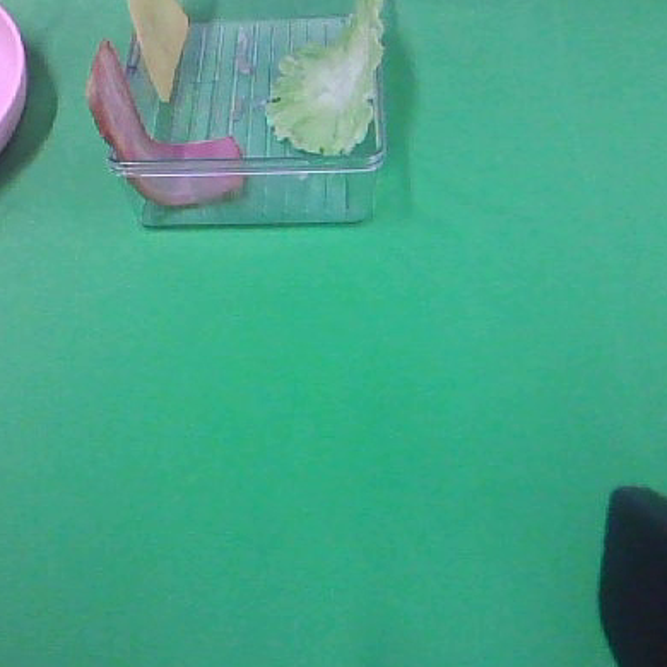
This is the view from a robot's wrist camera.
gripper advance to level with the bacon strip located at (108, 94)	12 in
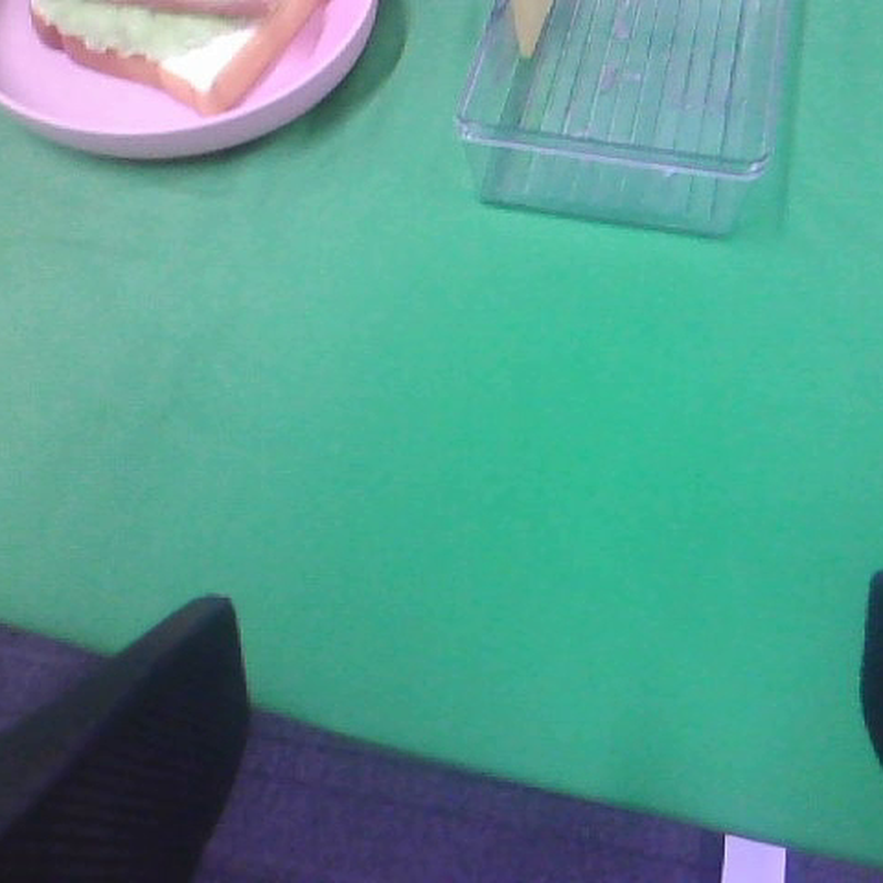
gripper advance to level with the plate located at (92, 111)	15 in
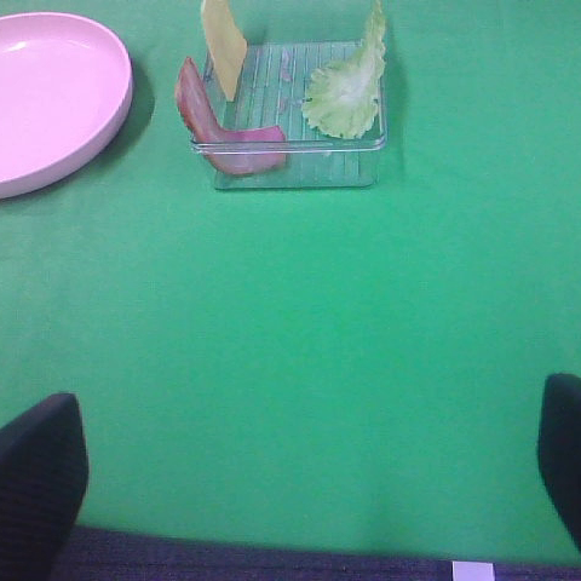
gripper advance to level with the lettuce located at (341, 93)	16 in
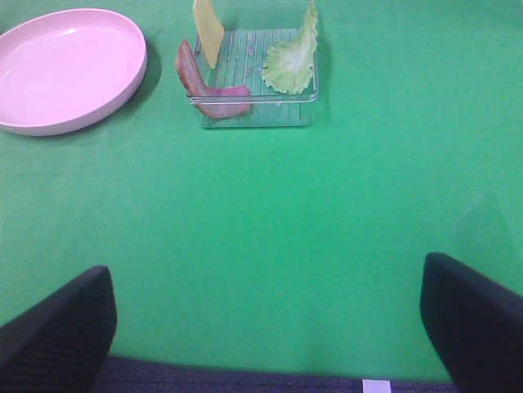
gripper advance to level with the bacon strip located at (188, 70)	12 in
